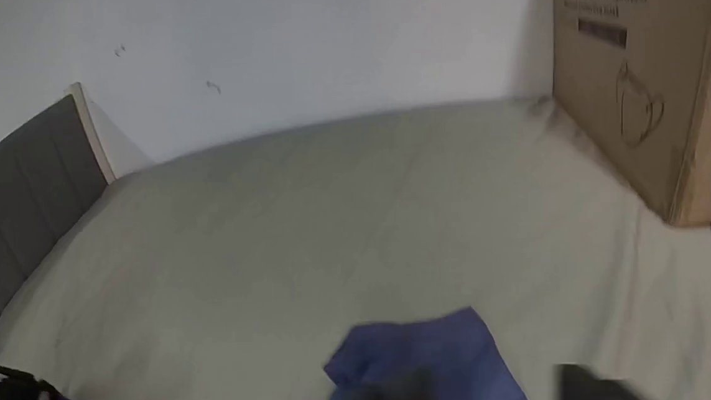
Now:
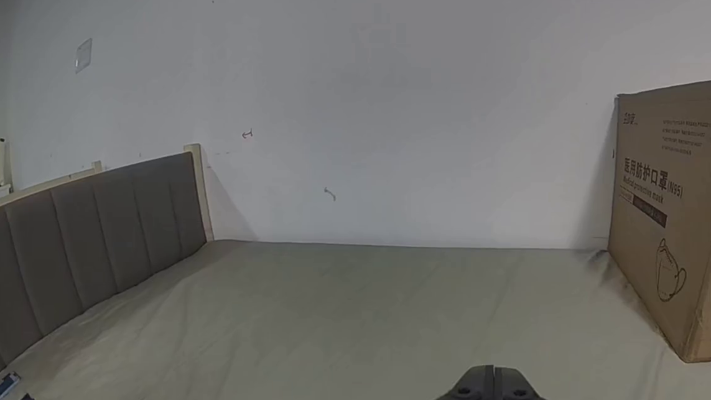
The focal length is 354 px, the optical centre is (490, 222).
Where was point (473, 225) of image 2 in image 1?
[382, 85]
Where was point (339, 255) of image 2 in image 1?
[231, 154]
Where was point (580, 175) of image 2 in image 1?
[510, 8]
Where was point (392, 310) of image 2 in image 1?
[275, 203]
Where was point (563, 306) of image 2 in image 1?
[497, 163]
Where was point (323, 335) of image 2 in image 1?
[191, 257]
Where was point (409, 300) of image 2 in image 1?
[297, 187]
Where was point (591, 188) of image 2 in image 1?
[525, 23]
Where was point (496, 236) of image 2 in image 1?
[413, 93]
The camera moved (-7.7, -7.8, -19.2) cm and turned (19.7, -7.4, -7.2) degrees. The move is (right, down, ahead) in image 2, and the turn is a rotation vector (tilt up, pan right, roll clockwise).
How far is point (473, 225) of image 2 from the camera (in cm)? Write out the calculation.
Match in image 1: (382, 85)
Lens distortion: too large to triangulate
Depth ≈ 112.8 cm
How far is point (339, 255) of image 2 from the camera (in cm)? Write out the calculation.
Match in image 1: (231, 154)
Lens distortion: too large to triangulate
Depth ≈ 102.0 cm
